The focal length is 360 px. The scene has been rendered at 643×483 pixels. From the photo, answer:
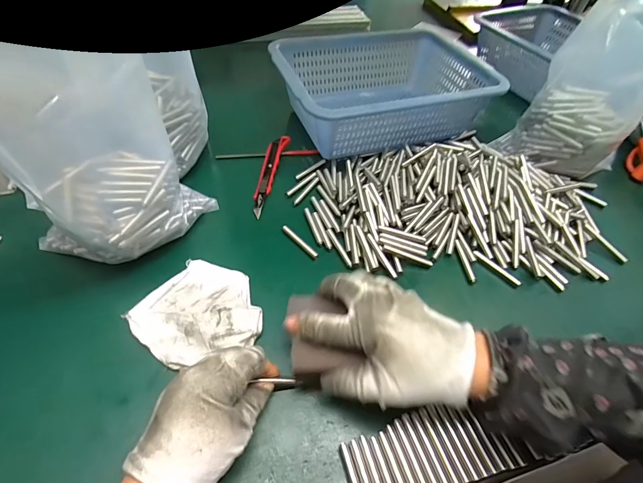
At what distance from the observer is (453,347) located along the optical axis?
0.256 metres

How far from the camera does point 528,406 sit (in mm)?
225

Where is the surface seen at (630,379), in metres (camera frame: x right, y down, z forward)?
(0.188, 0.084, 0.216)

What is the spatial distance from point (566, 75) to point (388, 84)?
0.915ft

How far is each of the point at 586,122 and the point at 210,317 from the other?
0.517 meters

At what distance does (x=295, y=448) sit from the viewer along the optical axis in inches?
10.90

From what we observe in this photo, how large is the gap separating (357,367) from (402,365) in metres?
0.034

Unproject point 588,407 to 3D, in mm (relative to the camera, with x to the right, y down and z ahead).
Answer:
(167, 104, 222)

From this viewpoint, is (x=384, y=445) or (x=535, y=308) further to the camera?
(x=535, y=308)

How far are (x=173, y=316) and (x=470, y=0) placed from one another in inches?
55.60

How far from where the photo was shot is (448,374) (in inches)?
9.69

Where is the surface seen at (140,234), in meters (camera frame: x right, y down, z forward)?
(-0.177, -0.007, 0.348)

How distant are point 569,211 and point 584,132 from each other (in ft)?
0.381

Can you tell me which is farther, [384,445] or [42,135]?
[42,135]

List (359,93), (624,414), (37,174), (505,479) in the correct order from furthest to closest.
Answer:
1. (359,93)
2. (37,174)
3. (505,479)
4. (624,414)

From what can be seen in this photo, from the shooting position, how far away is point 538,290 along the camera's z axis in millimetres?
390

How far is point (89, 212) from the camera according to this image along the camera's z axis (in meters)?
0.332

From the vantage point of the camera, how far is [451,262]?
41.1 centimetres

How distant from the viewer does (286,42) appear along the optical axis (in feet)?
1.849

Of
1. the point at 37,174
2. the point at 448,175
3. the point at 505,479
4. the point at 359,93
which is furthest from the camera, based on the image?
the point at 359,93

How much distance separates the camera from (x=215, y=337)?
0.311 m

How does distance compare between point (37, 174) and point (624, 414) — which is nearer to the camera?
point (624, 414)

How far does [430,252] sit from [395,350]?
0.185 meters
